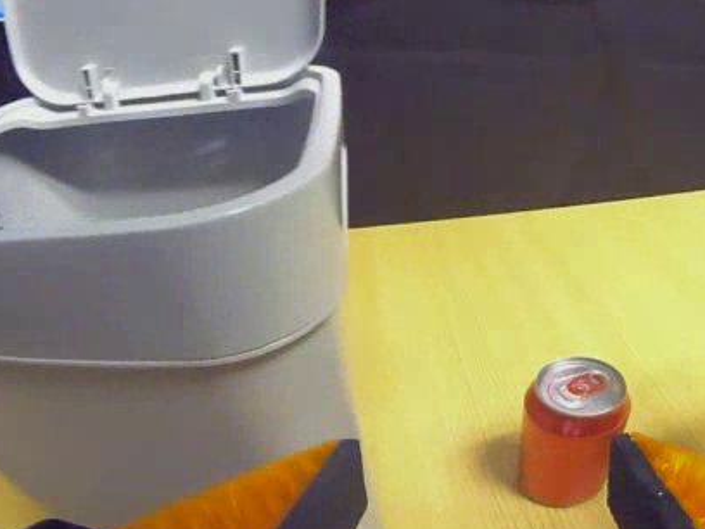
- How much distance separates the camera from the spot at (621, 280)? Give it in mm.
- I'd estimate 558 mm.
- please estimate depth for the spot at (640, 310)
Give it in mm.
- Approximately 515 mm.
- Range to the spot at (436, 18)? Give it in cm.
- It's roughly 52 cm from the lens.
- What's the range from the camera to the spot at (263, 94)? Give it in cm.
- The depth is 30 cm.
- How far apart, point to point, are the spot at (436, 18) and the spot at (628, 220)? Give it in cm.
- Somewhere around 39 cm.
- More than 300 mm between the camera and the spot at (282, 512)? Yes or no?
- No
